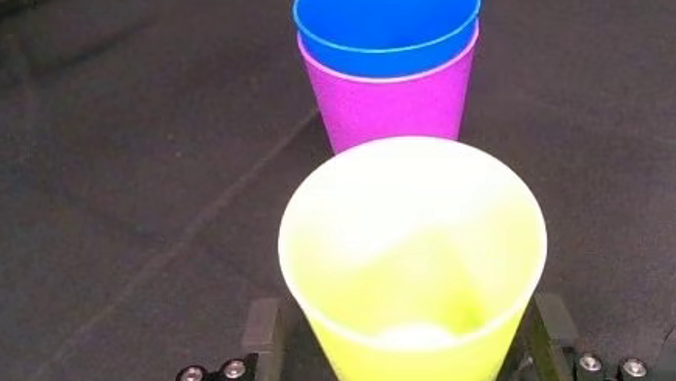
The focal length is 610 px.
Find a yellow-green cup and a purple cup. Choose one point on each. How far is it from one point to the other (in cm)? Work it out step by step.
Yellow-green cup: at (414, 237), depth ≈ 18.1 cm
Purple cup: at (362, 109), depth ≈ 20.4 cm
Offset in the image plane ≈ 4.1 cm
Depth offset = 20.4 - 18.1 = 2.3 cm
Distance = sqrt(offset in the image plane^2 + depth offset^2) = sqrt(4.1^2 + 2.3^2) = 4.7 cm
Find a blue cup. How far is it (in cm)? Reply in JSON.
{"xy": [386, 16], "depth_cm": 24.3}
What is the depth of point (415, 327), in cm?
20.3
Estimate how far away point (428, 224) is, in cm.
17.9
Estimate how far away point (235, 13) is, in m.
0.39
